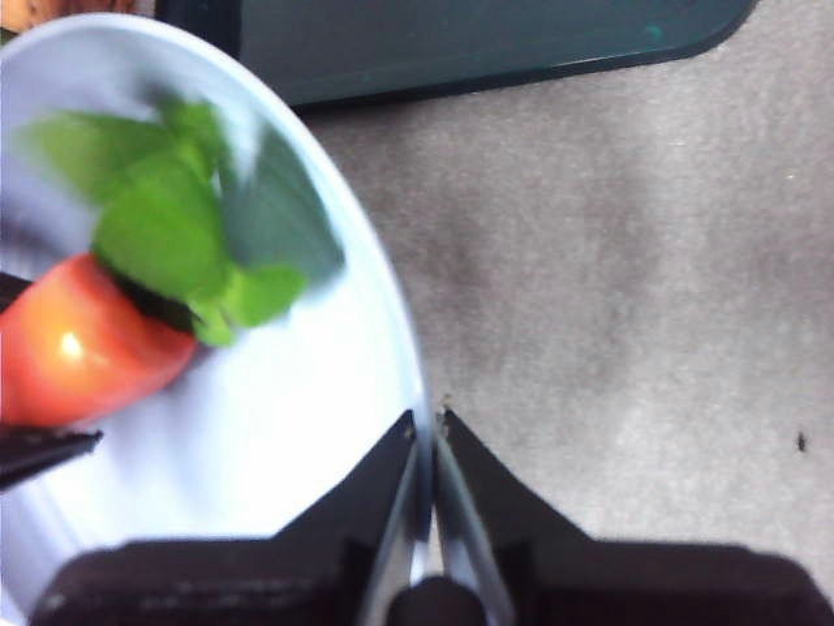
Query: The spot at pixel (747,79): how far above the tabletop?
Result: It's 0 mm up.
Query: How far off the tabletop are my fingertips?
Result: The tips are 98 mm up.
